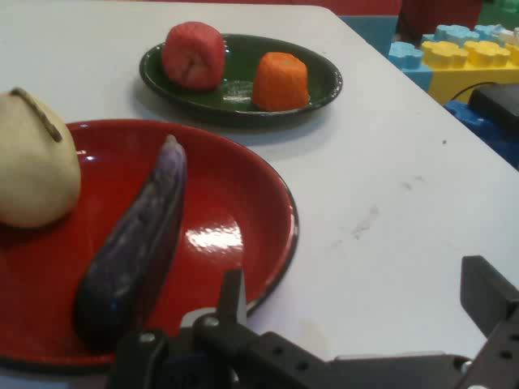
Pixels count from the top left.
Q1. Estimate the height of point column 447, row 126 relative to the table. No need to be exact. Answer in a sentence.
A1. Its height is 0 mm.

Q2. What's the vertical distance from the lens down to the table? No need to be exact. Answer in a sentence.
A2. The camera is at 242 mm.

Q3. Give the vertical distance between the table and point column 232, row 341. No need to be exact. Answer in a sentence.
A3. It's 140 mm up.

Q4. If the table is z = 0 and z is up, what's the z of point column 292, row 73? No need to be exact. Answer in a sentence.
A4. Its height is 45 mm.

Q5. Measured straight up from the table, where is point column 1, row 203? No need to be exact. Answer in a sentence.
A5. It's 35 mm up.

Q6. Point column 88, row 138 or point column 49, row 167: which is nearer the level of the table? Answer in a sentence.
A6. It's point column 88, row 138.

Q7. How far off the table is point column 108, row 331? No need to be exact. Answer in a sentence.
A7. It's 27 mm up.

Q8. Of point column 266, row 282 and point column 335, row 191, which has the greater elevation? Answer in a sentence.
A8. Point column 266, row 282 is higher.

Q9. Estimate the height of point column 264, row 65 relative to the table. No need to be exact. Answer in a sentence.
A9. It's 47 mm up.

